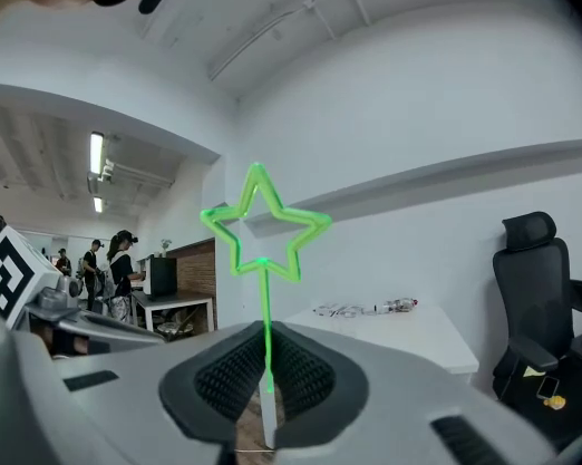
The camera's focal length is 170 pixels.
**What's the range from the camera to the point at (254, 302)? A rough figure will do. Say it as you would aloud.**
one hundred thirty-four centimetres

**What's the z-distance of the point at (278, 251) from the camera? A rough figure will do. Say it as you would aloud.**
one hundred forty-one centimetres

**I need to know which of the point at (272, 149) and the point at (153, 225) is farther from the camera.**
the point at (153, 225)

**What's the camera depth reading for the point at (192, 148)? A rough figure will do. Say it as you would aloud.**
one hundred thirty-six centimetres

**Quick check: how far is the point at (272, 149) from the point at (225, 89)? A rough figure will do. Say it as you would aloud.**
one hundred thirty-four centimetres

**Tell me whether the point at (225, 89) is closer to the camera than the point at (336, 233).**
no

